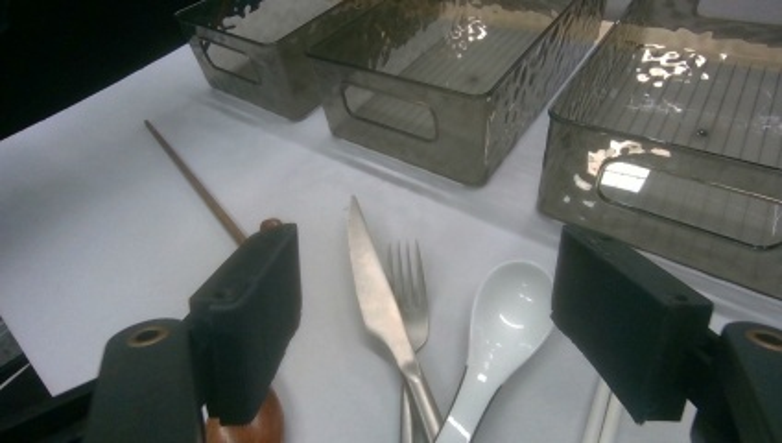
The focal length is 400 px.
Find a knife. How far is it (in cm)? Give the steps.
Location: (380, 314)
Edge pixels: (367, 329), (401, 315)
Size in the image = sqrt((401 - 367)^2 + (329 - 315)^2) = 37 px
Actual size: about 2.0 cm
Depth = focal length * actual size / size in the image = 400 * 2.0 / 37 = 21.6 cm
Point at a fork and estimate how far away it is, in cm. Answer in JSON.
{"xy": [406, 266], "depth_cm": 25.5}
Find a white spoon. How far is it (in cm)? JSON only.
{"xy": [511, 309], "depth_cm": 21.2}
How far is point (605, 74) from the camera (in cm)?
30.3
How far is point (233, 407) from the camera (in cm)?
6.8
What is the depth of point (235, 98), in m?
0.422
